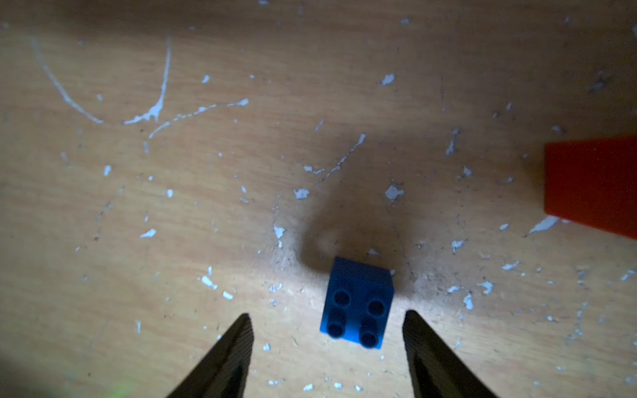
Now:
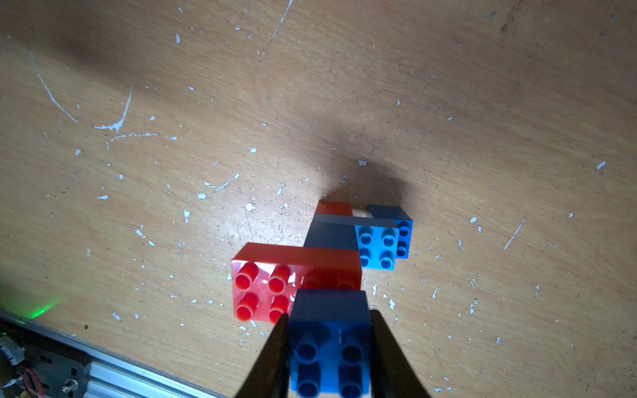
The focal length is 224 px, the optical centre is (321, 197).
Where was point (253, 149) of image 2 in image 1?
[387, 78]
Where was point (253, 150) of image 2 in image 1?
[389, 78]
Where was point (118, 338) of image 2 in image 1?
out of view
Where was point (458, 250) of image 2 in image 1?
out of view
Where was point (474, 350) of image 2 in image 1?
out of view
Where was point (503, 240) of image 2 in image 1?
out of view
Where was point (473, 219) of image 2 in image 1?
out of view
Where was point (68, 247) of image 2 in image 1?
[111, 322]
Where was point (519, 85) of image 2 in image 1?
out of view
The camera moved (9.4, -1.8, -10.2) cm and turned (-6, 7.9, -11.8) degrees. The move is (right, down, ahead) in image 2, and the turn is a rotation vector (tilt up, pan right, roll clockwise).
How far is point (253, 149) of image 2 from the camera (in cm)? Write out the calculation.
Match in image 1: (387, 78)
Lens distortion: small, but non-square pixels can throw off triangulation
Estimated depth ≈ 21.0 cm
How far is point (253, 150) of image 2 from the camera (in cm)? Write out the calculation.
Match in image 1: (389, 78)
Lens distortion: small, but non-square pixels can throw off triangulation
Estimated depth ≈ 21.1 cm
